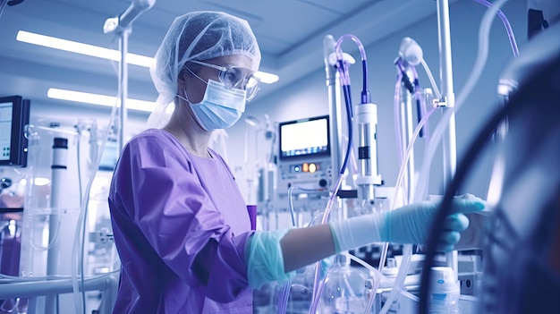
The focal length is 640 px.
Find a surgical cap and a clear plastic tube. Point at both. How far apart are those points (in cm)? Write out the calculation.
Surgical cap: pixel (198, 48), depth ~ 130.6 cm
Clear plastic tube: pixel (402, 178), depth ~ 125.7 cm
Gap in the image plane ~ 48.3 cm
Depth gap = 130.6 - 125.7 = 4.9 cm
Distance = sqrt(gap in the image plane**2 + depth gap**2) = sqrt(48.3**2 + 4.9**2) = 48.5 cm
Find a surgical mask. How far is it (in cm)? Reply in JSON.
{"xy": [219, 106], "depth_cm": 130.8}
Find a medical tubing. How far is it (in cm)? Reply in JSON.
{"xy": [338, 182], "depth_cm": 148.9}
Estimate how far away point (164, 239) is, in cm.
102.4
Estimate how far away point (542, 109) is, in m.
0.679
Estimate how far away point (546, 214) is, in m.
0.677
